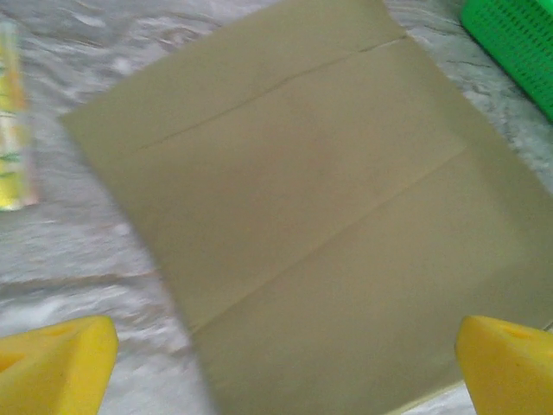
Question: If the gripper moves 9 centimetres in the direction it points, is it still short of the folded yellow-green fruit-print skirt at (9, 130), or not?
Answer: Yes

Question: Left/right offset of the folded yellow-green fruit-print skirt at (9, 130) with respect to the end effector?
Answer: Left 0.216 metres

